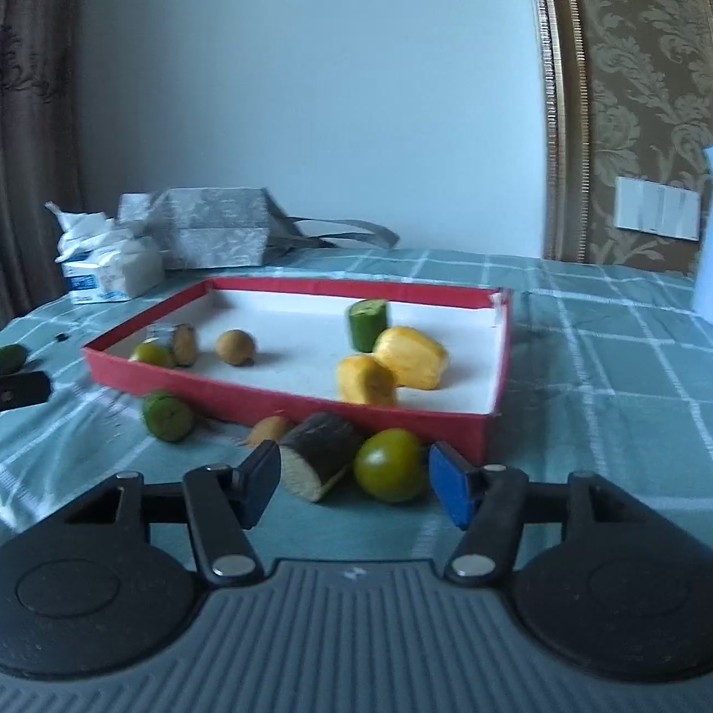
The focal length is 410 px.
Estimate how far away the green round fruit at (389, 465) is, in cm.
18.6
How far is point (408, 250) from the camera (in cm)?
62.0
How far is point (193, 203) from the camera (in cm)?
56.0
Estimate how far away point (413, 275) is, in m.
0.508
